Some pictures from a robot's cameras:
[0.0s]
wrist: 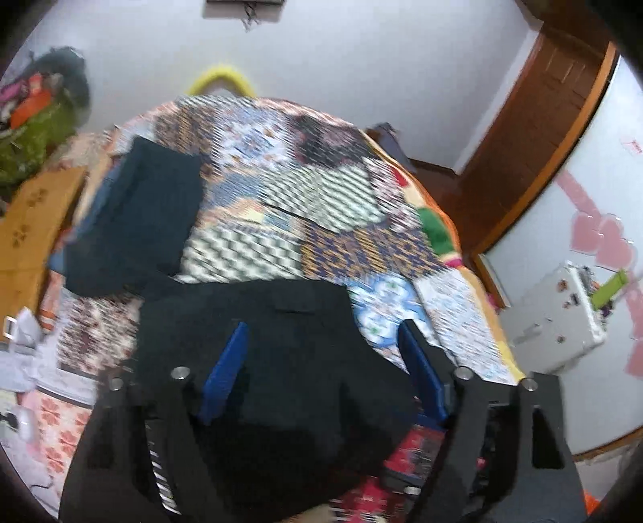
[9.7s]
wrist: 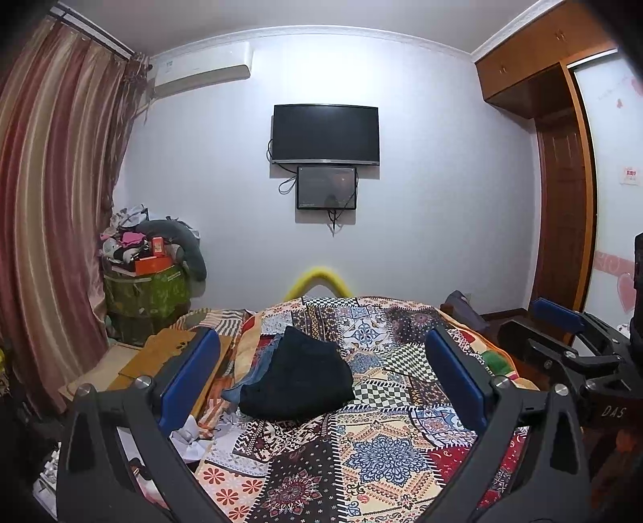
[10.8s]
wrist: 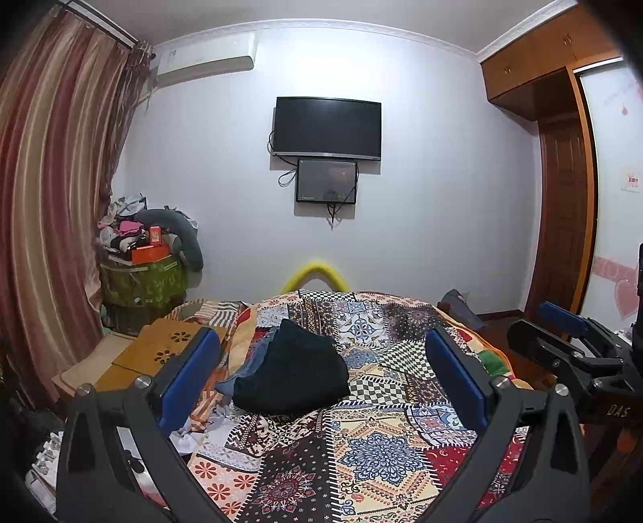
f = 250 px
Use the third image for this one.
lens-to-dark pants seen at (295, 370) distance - 0.613 metres
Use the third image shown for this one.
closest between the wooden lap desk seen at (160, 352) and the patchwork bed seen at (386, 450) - the patchwork bed
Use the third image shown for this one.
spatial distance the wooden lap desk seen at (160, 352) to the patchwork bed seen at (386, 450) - 0.724 metres
